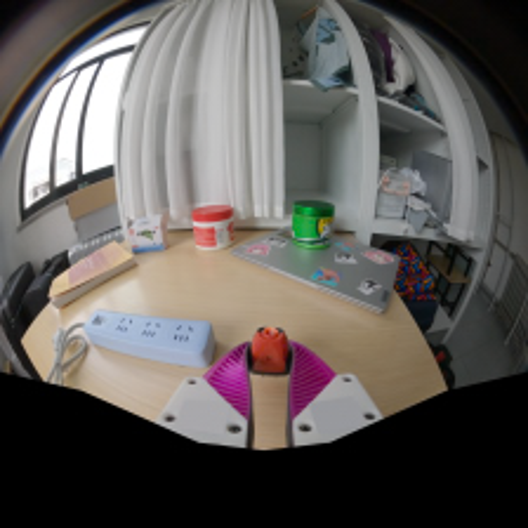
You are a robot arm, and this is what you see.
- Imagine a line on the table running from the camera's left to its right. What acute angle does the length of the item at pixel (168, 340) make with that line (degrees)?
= 1
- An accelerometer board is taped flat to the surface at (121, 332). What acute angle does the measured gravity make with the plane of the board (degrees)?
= 85
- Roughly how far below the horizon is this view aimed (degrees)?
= 28
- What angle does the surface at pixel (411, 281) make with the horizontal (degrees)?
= 31
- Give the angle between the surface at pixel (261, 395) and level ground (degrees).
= 0
